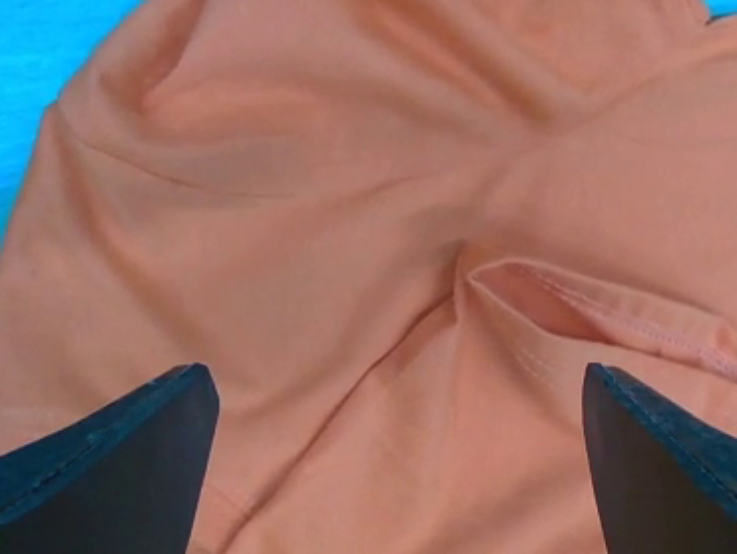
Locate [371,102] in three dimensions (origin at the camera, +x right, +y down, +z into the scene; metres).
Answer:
(0.001, -0.053, 0.239)

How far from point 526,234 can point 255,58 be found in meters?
0.103

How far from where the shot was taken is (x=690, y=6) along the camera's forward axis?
24.2cm

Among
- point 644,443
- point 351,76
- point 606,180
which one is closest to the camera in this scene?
point 644,443

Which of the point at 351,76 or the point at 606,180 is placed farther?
the point at 606,180

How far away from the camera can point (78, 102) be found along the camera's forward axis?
0.213m

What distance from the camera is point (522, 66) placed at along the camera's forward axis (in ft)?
0.779

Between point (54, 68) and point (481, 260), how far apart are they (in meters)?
0.139

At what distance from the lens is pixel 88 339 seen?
24.4 cm

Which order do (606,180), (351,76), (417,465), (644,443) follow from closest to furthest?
(644,443), (351,76), (606,180), (417,465)

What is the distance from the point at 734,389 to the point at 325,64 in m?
0.194

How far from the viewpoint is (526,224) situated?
0.848 ft

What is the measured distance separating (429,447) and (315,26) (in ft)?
0.486

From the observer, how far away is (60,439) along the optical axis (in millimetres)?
106

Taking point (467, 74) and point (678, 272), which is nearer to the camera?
point (467, 74)

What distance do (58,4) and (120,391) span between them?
0.116 metres

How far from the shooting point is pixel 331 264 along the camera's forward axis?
0.838 ft

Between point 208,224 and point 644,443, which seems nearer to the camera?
point 644,443

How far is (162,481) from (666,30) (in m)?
0.209

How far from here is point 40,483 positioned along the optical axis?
90mm

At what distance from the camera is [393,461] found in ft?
0.917

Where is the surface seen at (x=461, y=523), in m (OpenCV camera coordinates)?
(0.035, 0.093, 0.292)

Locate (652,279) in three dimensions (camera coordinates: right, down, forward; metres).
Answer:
(0.101, 0.001, 0.271)
